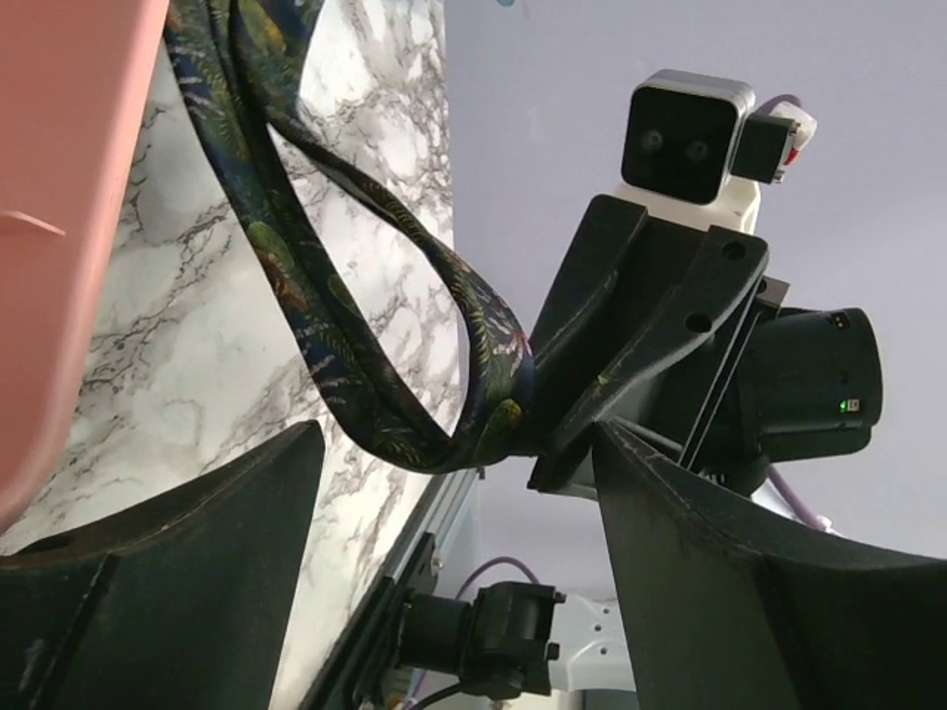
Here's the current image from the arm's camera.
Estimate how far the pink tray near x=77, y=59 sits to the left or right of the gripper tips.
7.5 centimeters to the left, roughly.
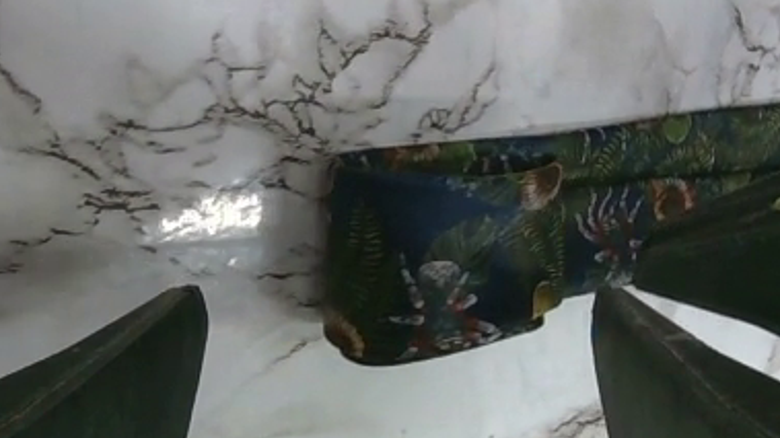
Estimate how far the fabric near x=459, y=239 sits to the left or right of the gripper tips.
1.3 centimeters to the right, roughly.
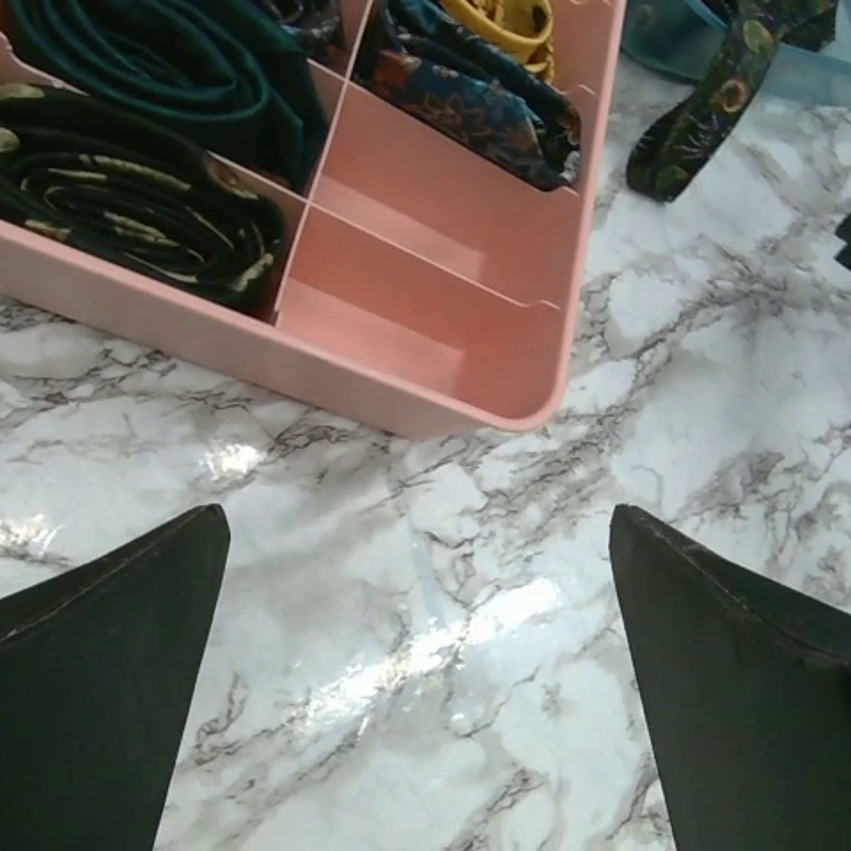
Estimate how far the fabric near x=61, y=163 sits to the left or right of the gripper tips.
12.4 centimeters to the left, roughly.
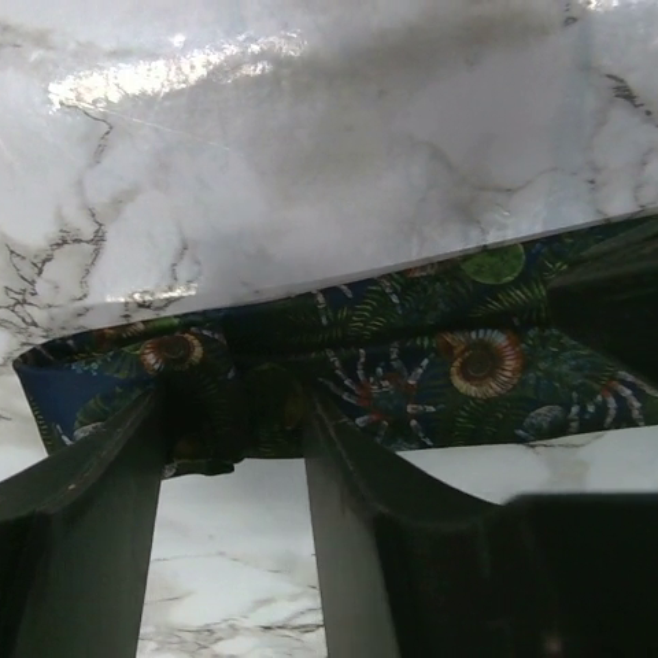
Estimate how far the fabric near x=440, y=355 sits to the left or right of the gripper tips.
5.5 centimeters to the right, roughly.
